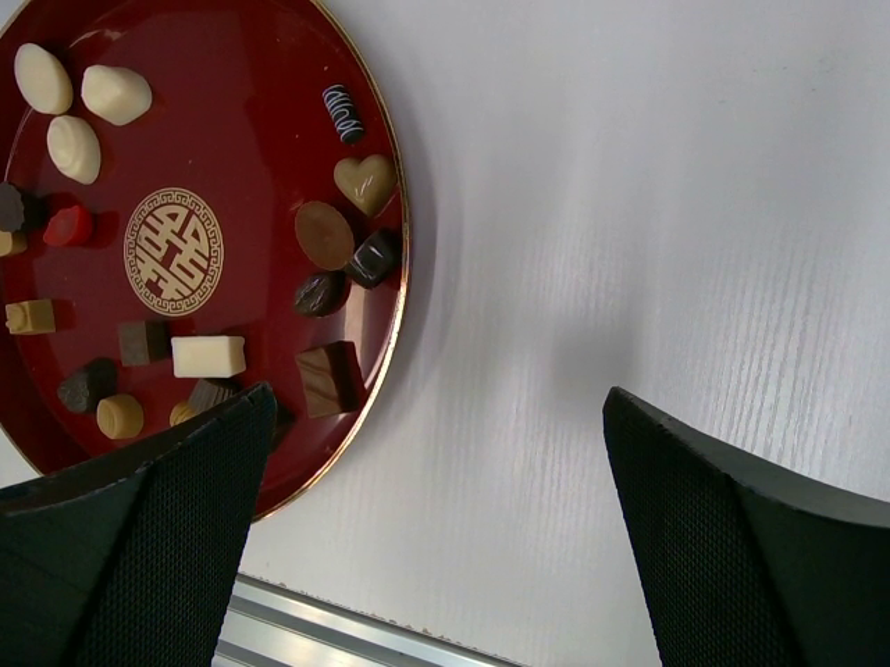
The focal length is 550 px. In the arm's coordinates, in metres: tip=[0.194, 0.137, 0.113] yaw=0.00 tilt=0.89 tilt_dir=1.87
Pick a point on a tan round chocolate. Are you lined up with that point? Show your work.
Tan round chocolate: pixel (326, 236)
Where the gripper would land if it went straight down: (519, 364)
Gap right in the picture: about -0.085 m
Gap up in the picture: about 0.057 m
Picture right, in the arm's axes = (cos(yaw), sin(yaw)) = (cos(0.00), sin(0.00)) = (1.000, 0.000)
Picture up, in the arm's axes = (-sin(yaw), cos(yaw)) = (0.000, 1.000)
Move = gap right * picture right + gap up * picture up = -0.085 * (1.000, 0.000) + 0.057 * (0.000, 1.000) = (-0.085, 0.057) m
New position = tip + move = (0.194, 0.137) + (-0.085, 0.057) = (0.109, 0.194) m
Distance to move = sqrt((-0.085)^2 + 0.057^2) = 0.102 m
Lined up (within 0.02 m)? 0.102 >= 0.02, so no
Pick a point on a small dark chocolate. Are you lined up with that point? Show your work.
Small dark chocolate: pixel (93, 382)
Where the gripper would land if it went straight down: (519, 364)
Gap right in the picture: about -0.241 m
Gap up in the picture: about -0.019 m
Picture right, in the arm's axes = (cos(yaw), sin(yaw)) = (cos(0.00), sin(0.00)) = (1.000, 0.000)
Picture up, in the arm's axes = (-sin(yaw), cos(yaw)) = (0.000, 1.000)
Move = gap right * picture right + gap up * picture up = -0.241 * (1.000, 0.000) + (-0.019) * (0.000, 1.000) = (-0.241, -0.019) m
New position = tip + move = (0.194, 0.137) + (-0.241, -0.019) = (-0.047, 0.118) m
Distance to move = sqrt((-0.241)^2 + (-0.019)^2) = 0.242 m
Lined up (within 0.02 m)? 0.242 >= 0.02, so no
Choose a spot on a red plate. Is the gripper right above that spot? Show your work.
Red plate: pixel (237, 132)
Where the gripper would land if it went straight down: (519, 364)
Gap right in the picture: about -0.146 m
Gap up in the picture: about 0.115 m
Picture right, in the arm's axes = (cos(yaw), sin(yaw)) = (cos(0.00), sin(0.00)) = (1.000, 0.000)
Picture up, in the arm's axes = (-sin(yaw), cos(yaw)) = (0.000, 1.000)
Move = gap right * picture right + gap up * picture up = -0.146 * (1.000, 0.000) + 0.115 * (0.000, 1.000) = (-0.146, 0.115) m
New position = tip + move = (0.194, 0.137) + (-0.146, 0.115) = (0.048, 0.252) m
Distance to move = sqrt((-0.146)^2 + 0.115^2) = 0.186 m
Lined up (within 0.02 m)? 0.186 >= 0.02, so no
